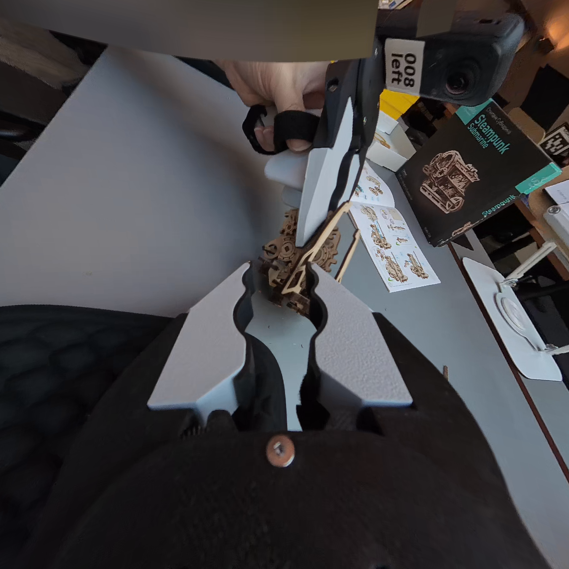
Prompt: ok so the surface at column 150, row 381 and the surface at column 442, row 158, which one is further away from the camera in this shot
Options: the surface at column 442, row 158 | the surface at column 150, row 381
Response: the surface at column 442, row 158

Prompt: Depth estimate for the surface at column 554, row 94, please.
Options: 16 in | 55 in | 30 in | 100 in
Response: 55 in

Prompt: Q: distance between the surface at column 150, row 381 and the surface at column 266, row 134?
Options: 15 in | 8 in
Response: 8 in

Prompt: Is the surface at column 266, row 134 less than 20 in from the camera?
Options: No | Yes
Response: Yes

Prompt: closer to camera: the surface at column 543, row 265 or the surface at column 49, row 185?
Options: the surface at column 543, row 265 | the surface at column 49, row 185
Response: the surface at column 49, row 185

